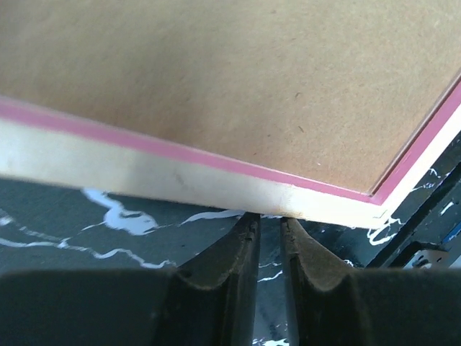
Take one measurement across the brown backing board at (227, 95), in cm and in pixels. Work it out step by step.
True size ≈ 16.6 cm
Edges: (7, 95), (440, 95)
Apparent size = 440 - 7 = 433 px
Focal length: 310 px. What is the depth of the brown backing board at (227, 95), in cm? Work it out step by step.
Distance = focal length * true size / apparent size = 310 * 16.6 / 433 = 11.9 cm
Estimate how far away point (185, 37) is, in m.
0.087
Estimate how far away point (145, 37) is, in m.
0.083
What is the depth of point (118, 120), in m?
0.095
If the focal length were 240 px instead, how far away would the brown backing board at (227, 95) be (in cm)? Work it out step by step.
Distance = focal length * true size / apparent size = 240 * 16.6 / 433 = 9.2 cm
